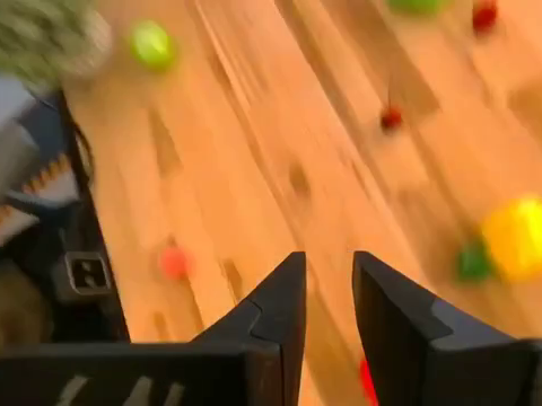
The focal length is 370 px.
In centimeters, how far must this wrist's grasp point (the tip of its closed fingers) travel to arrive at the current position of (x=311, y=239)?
24.0

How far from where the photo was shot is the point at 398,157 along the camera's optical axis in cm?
32.6

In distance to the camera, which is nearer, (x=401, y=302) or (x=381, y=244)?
(x=401, y=302)

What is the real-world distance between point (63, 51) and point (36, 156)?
7.47 inches

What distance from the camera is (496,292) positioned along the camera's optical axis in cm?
28.0

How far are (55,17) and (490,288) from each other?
529mm

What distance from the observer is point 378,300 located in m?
0.077

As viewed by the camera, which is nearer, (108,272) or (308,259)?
(308,259)

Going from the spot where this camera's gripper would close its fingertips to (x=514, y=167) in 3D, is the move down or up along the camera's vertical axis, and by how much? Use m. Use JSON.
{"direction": "up", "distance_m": 0.049}

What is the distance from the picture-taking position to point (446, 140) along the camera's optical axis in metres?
0.312

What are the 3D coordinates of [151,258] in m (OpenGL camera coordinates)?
(-0.132, -0.063, -0.419)

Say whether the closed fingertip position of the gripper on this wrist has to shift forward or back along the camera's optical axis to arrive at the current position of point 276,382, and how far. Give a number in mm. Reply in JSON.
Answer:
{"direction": "back", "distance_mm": 52}

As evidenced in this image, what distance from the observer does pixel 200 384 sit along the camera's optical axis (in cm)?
3.6

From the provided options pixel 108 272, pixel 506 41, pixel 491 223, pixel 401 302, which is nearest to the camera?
pixel 401 302

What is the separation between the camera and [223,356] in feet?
0.116

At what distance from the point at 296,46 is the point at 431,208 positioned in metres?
0.226

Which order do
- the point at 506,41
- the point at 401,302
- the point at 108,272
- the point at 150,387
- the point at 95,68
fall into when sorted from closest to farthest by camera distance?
1. the point at 150,387
2. the point at 401,302
3. the point at 506,41
4. the point at 108,272
5. the point at 95,68

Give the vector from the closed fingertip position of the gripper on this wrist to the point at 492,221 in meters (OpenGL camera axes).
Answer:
(0.159, 0.004, -0.171)

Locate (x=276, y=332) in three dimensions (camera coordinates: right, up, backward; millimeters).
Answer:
(1, -22, -61)

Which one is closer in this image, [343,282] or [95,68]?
[343,282]

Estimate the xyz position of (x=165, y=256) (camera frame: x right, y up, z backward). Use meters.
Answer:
(-0.115, -0.059, -0.410)

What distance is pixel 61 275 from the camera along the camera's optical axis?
39.8 centimetres

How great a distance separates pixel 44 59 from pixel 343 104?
363mm

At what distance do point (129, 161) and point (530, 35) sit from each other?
1.455ft

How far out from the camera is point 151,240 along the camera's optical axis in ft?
1.392

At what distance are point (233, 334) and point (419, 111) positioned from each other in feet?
1.045

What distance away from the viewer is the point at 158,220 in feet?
1.398
